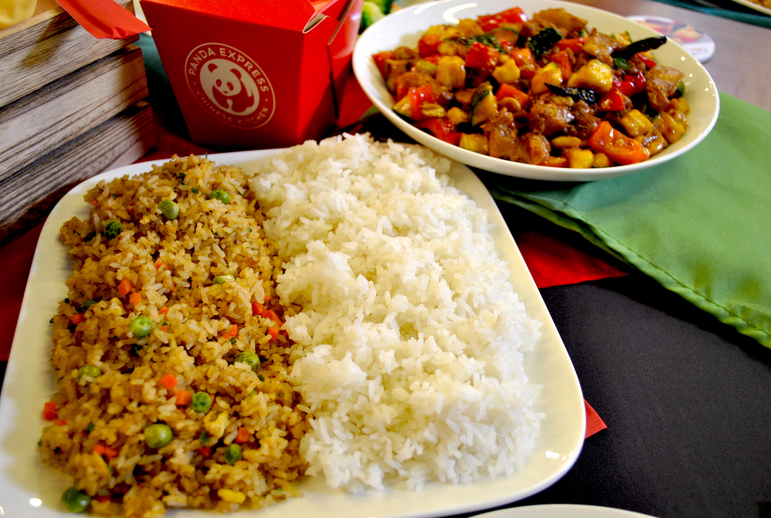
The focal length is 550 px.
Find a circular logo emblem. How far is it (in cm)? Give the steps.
Pixel: (230, 85)
Opposite edges: (190, 51), (269, 120)
Apparent size = √((269 - 190)² + (120 - 51)²) = 105 px
Real size ≈ 6.8 cm
Distance from the camera = focal length · real size / apparent size = 550 · 6.8 / 105 = 35.6 cm
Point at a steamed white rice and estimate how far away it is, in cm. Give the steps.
Pixel: (397, 317)
Opposite edges: (332, 138), (459, 481)
Apparent size = √((459 - 332)² + (481 - 138)²) = 366 px
Real size ≈ 18.2 cm
Distance from the camera = focal length · real size / apparent size = 550 · 18.2 / 366 = 27.3 cm
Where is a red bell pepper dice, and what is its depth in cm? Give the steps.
Pixel: (617, 145)
Opposite edges: (591, 133), (646, 159)
Apparent size = √((646 - 591)² + (159 - 133)²) = 61 px
Real size ≈ 3.8 cm
Distance from the camera = focal length · real size / apparent size = 550 · 3.8 / 61 = 34.3 cm
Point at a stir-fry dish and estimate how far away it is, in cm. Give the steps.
Pixel: (540, 90)
Opposite edges: (380, 69), (688, 109)
Apparent size = √((688 - 380)² + (109 - 69)²) = 311 px
Real size ≈ 20.9 cm
Distance from the camera = focal length · real size / apparent size = 550 · 20.9 / 311 = 37.0 cm
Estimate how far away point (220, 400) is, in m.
0.243
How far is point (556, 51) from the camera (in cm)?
39.8
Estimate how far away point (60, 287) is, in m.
0.277
